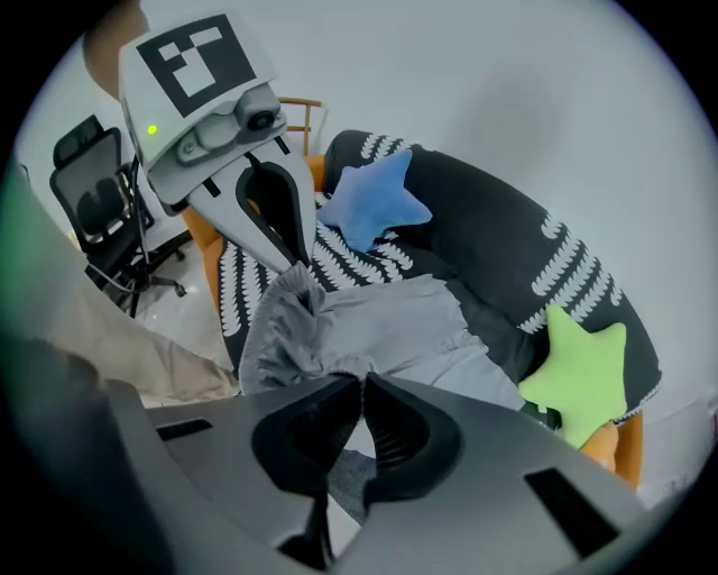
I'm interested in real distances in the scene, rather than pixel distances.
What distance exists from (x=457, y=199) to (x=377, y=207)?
217 mm

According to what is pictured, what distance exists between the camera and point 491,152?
311 mm

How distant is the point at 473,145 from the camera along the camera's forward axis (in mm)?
334

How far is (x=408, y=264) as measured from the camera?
1.520 feet

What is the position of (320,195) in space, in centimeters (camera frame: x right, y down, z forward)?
(-16.8, -37.7, 63.7)

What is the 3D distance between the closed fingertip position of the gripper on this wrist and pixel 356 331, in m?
0.212

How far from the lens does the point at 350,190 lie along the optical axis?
0.443m

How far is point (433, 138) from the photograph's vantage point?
39.7 cm

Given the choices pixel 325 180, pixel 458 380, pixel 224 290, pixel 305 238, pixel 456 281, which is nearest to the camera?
pixel 305 238

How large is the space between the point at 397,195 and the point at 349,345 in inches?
14.71

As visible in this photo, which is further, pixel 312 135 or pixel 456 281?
pixel 312 135

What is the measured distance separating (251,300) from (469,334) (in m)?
0.502

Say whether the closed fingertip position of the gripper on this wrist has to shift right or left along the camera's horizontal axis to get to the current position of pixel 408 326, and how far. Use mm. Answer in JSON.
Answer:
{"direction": "right", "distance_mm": 104}

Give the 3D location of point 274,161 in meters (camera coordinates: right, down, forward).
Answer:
(-0.067, -0.098, 0.105)

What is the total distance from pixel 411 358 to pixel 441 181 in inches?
18.02

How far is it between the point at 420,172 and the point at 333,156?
15.79 inches

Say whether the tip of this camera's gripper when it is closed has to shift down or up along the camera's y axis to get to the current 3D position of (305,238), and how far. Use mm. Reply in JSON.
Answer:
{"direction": "up", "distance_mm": 97}

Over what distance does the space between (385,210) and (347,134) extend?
18.82 inches

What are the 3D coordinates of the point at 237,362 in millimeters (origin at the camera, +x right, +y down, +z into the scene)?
(-237, 141, 270)

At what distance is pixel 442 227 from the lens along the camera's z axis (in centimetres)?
43.9

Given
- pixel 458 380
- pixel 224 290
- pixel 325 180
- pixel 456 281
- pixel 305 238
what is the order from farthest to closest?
pixel 325 180
pixel 456 281
pixel 224 290
pixel 458 380
pixel 305 238

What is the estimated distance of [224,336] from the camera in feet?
0.977

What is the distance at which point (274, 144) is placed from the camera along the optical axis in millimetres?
101

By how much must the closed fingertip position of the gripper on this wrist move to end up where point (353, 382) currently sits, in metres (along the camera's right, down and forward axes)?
(0.002, 0.005, -0.009)

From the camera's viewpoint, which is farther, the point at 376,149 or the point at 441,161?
the point at 376,149

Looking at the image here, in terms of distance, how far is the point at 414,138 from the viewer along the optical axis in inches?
17.15

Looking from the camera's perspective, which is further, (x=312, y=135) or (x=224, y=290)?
(x=312, y=135)
